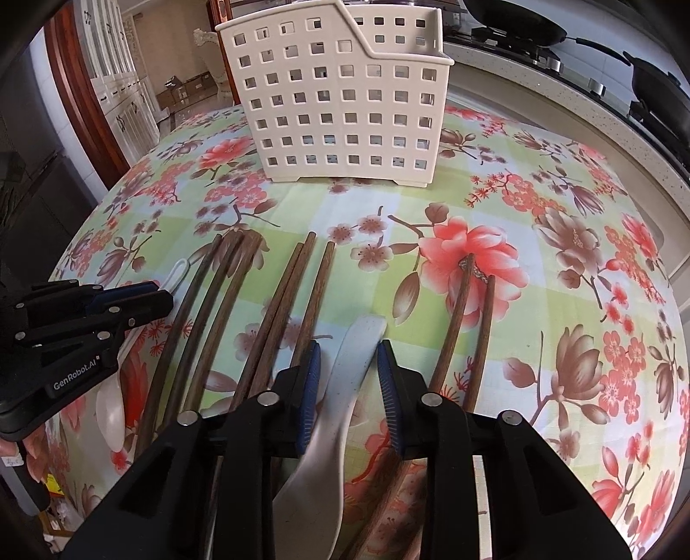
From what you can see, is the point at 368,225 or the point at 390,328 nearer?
the point at 390,328

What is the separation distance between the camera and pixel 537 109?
311 millimetres

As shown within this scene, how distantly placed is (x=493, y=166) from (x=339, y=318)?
218mm

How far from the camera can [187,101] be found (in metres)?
3.298

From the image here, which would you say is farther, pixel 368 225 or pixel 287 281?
pixel 368 225

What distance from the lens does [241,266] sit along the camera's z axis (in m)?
0.169

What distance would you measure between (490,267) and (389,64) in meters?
0.145

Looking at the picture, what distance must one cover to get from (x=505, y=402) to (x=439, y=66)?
0.640ft

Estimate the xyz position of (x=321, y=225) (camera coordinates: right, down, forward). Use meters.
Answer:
(-0.018, -0.041, 0.185)

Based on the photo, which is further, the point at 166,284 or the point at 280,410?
the point at 166,284

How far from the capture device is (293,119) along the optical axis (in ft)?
0.538

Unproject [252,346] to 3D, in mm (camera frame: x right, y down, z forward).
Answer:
(-52, 34, 137)

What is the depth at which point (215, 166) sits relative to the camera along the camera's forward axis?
25.6 cm

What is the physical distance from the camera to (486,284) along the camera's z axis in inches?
5.88

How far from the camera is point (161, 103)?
3.166 meters

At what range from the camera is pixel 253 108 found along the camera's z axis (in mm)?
157

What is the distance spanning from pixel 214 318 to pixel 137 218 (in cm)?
19.3

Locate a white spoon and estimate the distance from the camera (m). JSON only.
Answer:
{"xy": [341, 396], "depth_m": 0.114}
